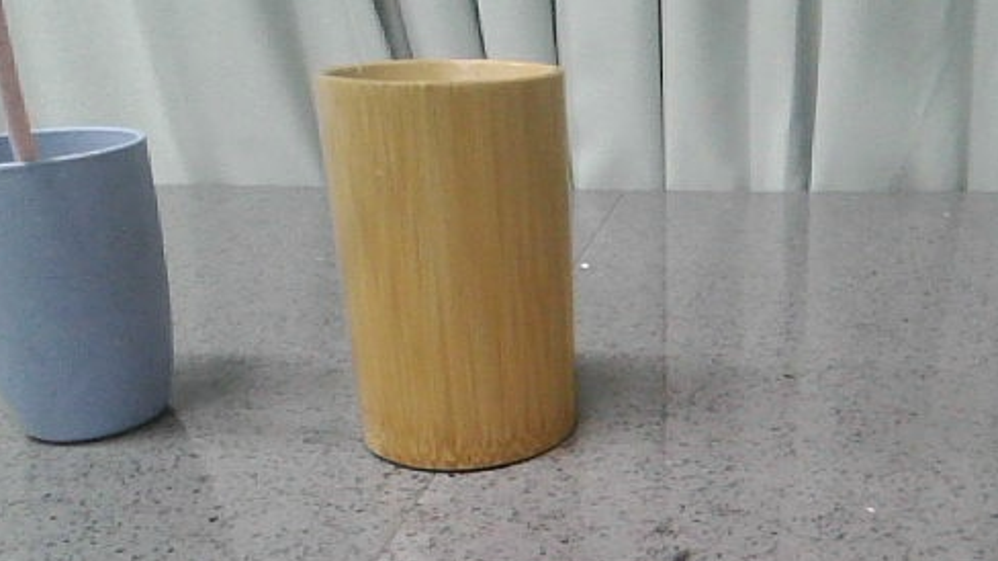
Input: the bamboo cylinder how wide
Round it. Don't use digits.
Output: eight centimetres
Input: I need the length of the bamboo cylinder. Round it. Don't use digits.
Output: fifteen centimetres
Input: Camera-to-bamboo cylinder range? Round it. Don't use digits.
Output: thirty-one centimetres
